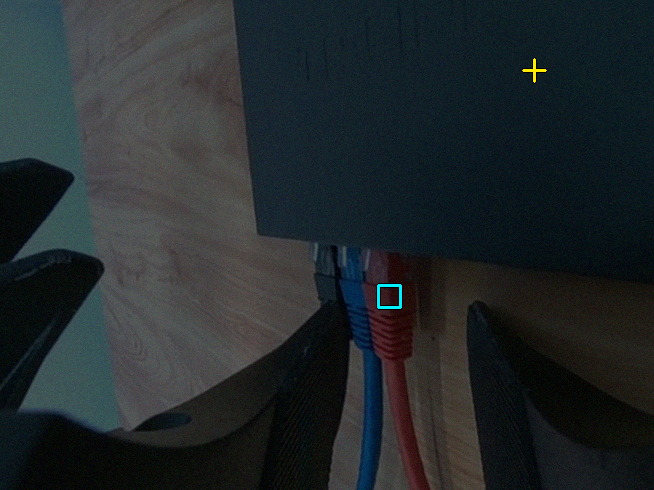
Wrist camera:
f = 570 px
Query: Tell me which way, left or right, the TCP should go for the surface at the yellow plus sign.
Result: right
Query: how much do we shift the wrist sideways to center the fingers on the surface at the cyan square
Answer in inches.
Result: 0.2 to the left
